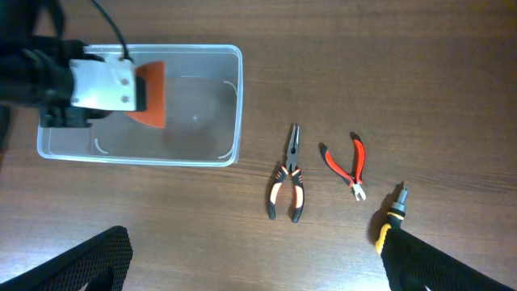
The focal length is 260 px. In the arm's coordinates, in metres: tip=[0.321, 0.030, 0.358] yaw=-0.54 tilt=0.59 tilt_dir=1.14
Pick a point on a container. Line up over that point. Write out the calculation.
Container: at (198, 141)
Spot straight below the gripper: (272, 197)
Error right in the image ≈ -0.138 m
Error up in the image ≈ 0.102 m
Image right, in the arm's axes = (cos(yaw), sin(yaw)) = (cos(-0.54), sin(-0.54)) = (0.858, -0.514)
Image up, in the arm's axes = (-sin(yaw), cos(yaw)) = (0.514, 0.858)
Move = error right × image right + error up × image up = -0.138 × (0.858, -0.514) + 0.102 × (0.514, 0.858) = (-0.066, 0.158) m
Goal = tip + move = (0.321, 0.030) + (-0.066, 0.158) = (0.255, 0.188) m
Length of the move = √((-0.066)² + 0.158²) = 0.171 m
Already lined up (within 0.02 m)? 0.171 ≥ 0.02, so no
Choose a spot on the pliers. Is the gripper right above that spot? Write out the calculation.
Pliers: at (289, 169)
Spot straight below the gripper: (272, 197)
Error right in the image ≈ 0.030 m
Error up in the image ≈ 0.048 m
Image right, in the arm's axes = (cos(yaw), sin(yaw)) = (cos(-0.54), sin(-0.54)) = (0.858, -0.514)
Image up, in the arm's axes = (-sin(yaw), cos(yaw)) = (0.514, 0.858)
Move = error right × image right + error up × image up = 0.030 × (0.858, -0.514) + 0.048 × (0.514, 0.858) = (0.050, 0.026) m
Goal = tip + move = (0.321, 0.030) + (0.050, 0.026) = (0.371, 0.056) m
Length of the move = √(0.050² + 0.026²) = 0.056 m
Lined up (within 0.02 m)? 0.056 ≥ 0.02, so no
